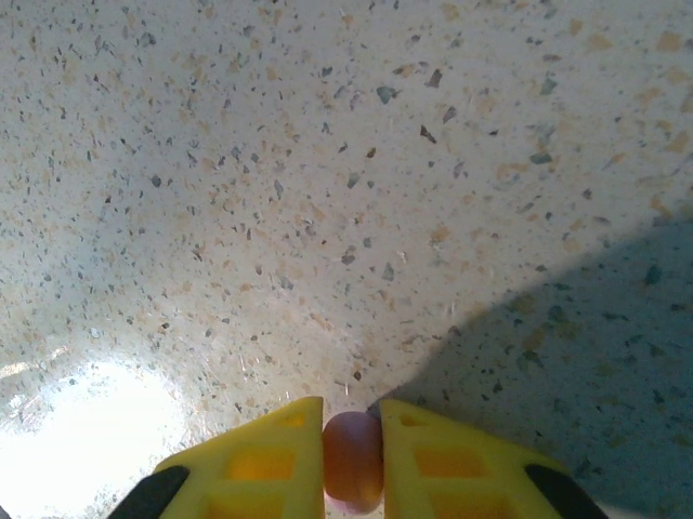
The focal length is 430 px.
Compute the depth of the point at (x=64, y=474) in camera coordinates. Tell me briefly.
Looks like 17.0 cm.
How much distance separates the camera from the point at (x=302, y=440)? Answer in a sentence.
I'd estimate 7.1 cm.
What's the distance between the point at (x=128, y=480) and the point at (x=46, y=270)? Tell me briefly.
approx 8.1 cm
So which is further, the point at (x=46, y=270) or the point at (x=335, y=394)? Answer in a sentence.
I think the point at (x=46, y=270).
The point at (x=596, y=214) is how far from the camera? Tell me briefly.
Depth: 7.0 cm.
